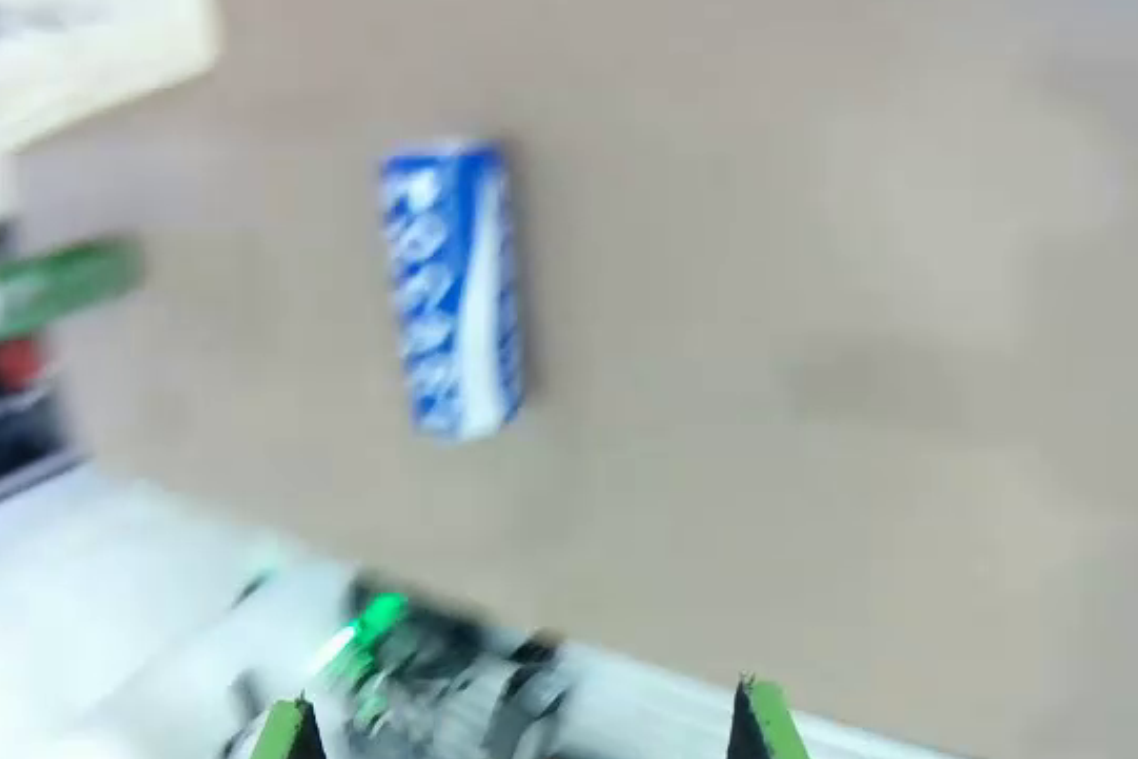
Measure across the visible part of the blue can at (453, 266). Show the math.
Physical span ≈ 14.2 cm
Opposite edges: (441, 141), (471, 440)
Span in pixels = √((471 - 441)² + (440 - 141)²) = 301 px
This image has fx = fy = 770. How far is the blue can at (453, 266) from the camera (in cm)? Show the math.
Depth = focal length · physical span / span in pixels = 770 · 14.2 / 301 = 36.3 cm
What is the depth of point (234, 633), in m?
0.73
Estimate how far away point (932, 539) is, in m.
0.30
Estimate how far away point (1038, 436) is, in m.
0.25
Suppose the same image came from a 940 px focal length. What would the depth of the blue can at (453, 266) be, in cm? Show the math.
Depth = focal length · physical span / span in pixels = 940 · 14.2 / 301 = 44.3 cm
